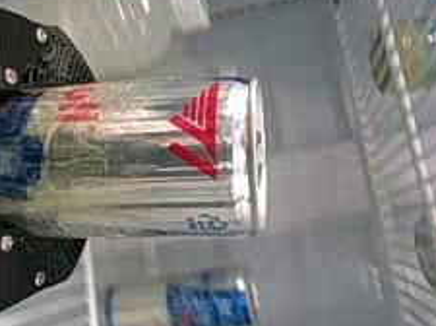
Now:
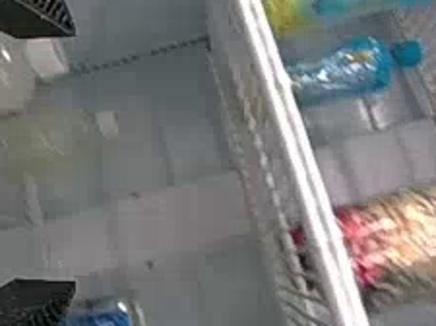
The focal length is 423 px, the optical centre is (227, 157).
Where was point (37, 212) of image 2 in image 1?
hidden
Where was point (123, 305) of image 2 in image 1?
[241, 282]
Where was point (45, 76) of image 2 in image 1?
[186, 27]
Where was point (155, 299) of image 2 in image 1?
[257, 270]
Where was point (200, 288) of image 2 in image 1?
[306, 264]
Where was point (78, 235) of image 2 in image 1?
hidden
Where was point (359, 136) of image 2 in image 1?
out of view
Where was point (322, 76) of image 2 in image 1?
out of view
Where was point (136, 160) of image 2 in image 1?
hidden
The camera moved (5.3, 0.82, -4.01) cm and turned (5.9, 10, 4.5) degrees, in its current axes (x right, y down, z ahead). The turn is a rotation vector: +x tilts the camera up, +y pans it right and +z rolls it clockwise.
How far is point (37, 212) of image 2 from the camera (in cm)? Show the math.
Match in image 1: hidden, so can't triangulate
Estimated depth ≈ 55.5 cm
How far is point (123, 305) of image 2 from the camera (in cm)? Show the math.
Match in image 1: (241, 282)
Lens distortion: small
Without the rotation = (241, 282) rotated by (-5.9, -10, -4.5) degrees = (178, 334)
Parallax in x = 178 − 123 = 55 px
Pixels from centre = 178 − 227 = -49 px
Depth = (focal length × move right − pixels from centre × move ahead) / parallax = (423 × 5.3 − (-49) × (-4.01)) / 55 = (2241.9 − 196.49) / 55 = 2045.41 / 55 = 37.2 cm
